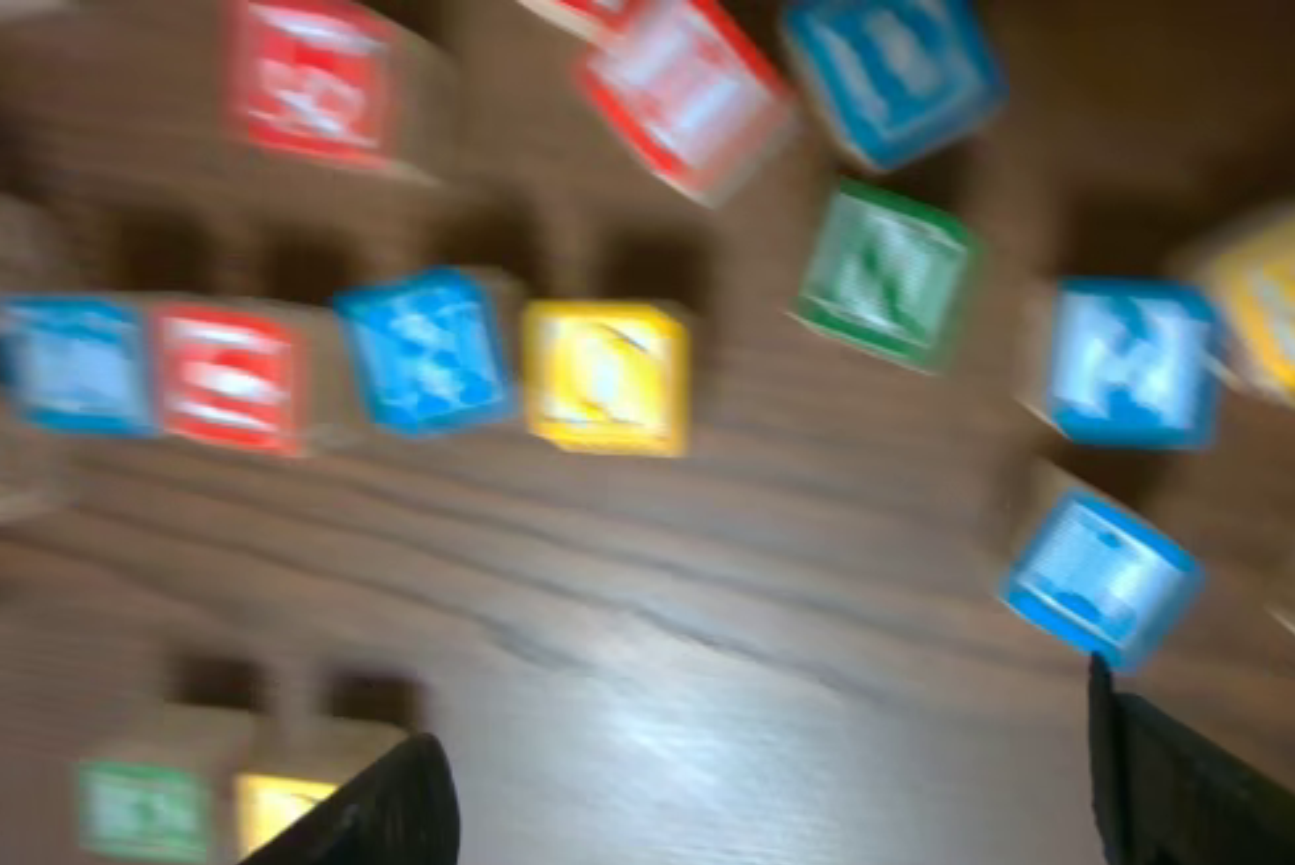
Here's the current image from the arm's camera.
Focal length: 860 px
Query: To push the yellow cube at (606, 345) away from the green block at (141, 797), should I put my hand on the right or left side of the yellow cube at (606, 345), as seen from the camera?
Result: left
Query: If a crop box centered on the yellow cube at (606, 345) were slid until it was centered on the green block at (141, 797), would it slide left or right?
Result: left
